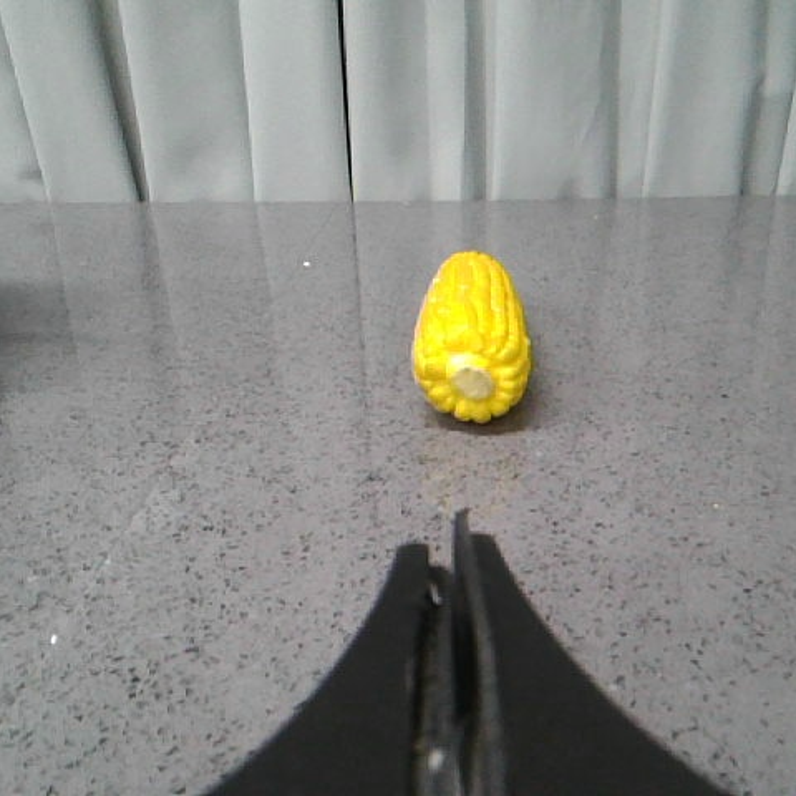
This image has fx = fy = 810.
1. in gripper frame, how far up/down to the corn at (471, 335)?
30 mm down.
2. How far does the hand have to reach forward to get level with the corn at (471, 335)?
221 mm.
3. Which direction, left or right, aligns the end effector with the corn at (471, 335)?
Right.
